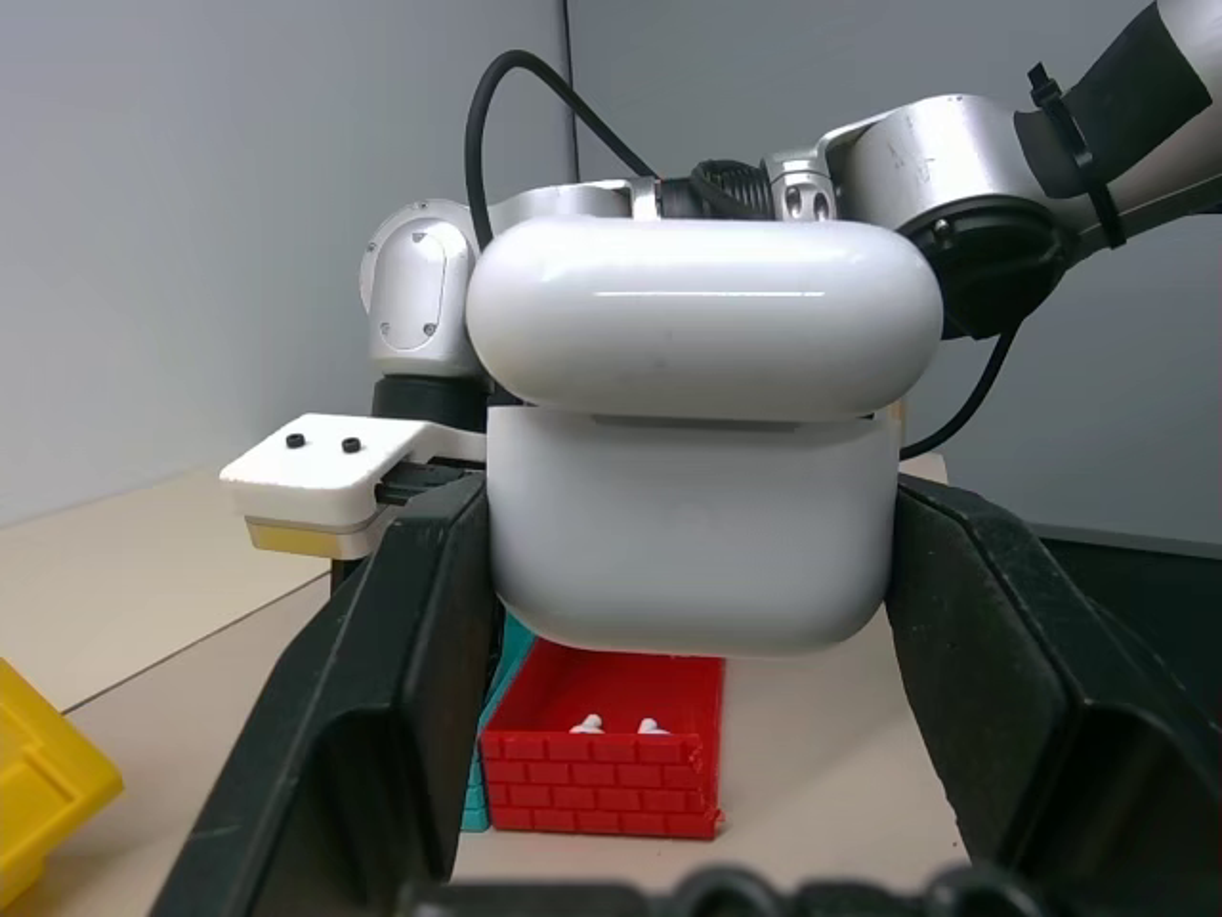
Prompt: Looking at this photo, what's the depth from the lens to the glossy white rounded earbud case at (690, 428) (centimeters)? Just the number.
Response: 8.7

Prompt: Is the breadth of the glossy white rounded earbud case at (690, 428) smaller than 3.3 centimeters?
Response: No.

